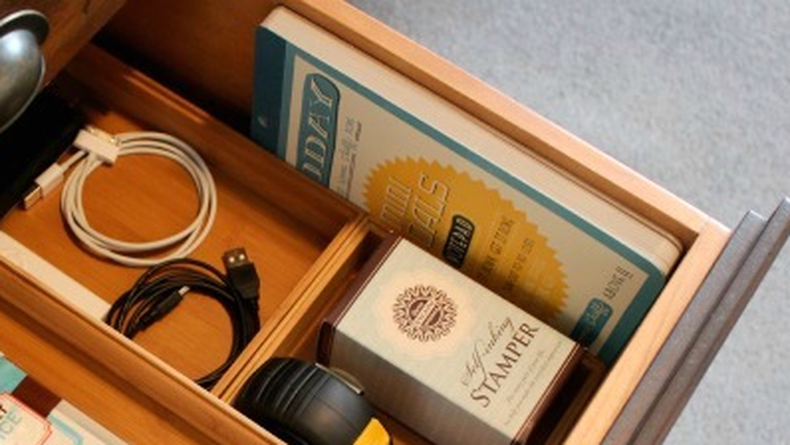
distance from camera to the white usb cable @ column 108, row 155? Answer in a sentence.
The z-distance from the camera to the white usb cable @ column 108, row 155 is 90.7 centimeters.
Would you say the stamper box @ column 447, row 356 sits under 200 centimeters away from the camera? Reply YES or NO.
YES
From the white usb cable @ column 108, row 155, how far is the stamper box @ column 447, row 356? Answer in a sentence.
The straight-line distance between the white usb cable @ column 108, row 155 and the stamper box @ column 447, row 356 is 20.6 centimeters.
